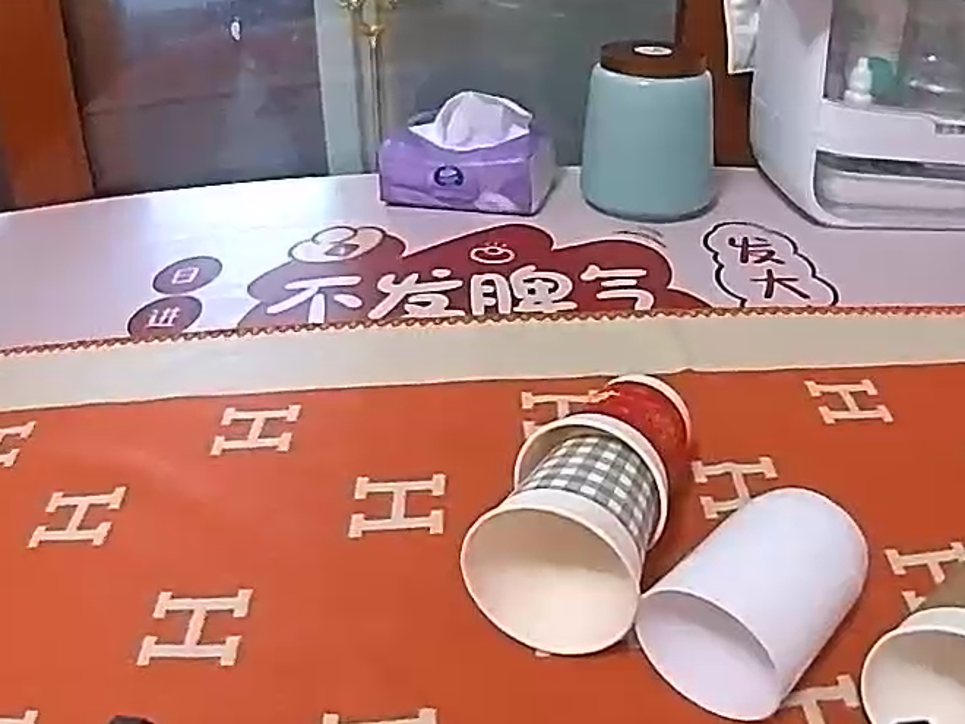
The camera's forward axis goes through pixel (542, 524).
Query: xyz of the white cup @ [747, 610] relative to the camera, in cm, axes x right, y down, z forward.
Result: (7.9, 5.2, 31.0)
